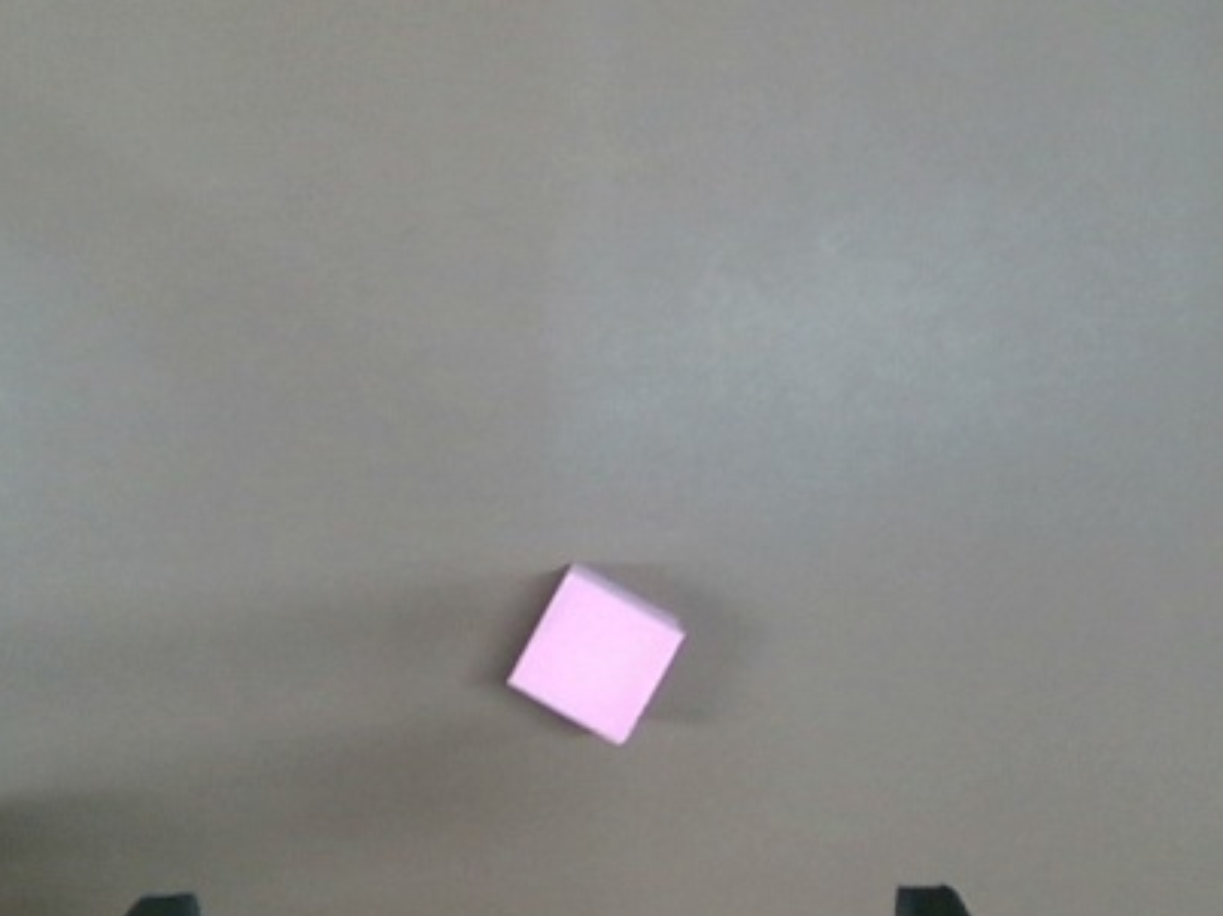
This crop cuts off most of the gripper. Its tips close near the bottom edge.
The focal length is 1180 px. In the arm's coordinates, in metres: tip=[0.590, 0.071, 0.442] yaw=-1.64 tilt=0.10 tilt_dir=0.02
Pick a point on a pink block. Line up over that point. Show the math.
Pink block: pixel (596, 650)
Where the gripper would land: (610, 594)
Error right in the picture ≈ -0.007 m
Error up in the picture ≈ -0.027 m
Picture right, in the arm's axes = (cos(yaw), sin(yaw)) = (cos(-1.64), sin(-1.64)) = (-0.069, -0.998)
Picture up, in the arm's axes = (-sin(yaw), cos(yaw)) = (0.998, -0.069)
Move = error right * picture right + error up * picture up = -0.007 * (-0.069, -0.998) + (-0.027) * (0.998, -0.069) = (-0.026, 0.009) m
New position = tip + move = (0.590, 0.071) + (-0.026, 0.009) = (0.564, 0.080) m
Length of the move = sqrt((-0.026)^2 + 0.009^2) = 0.028 m
Lined up before the move (within 0.02 m)? 0.028 >= 0.02, so no
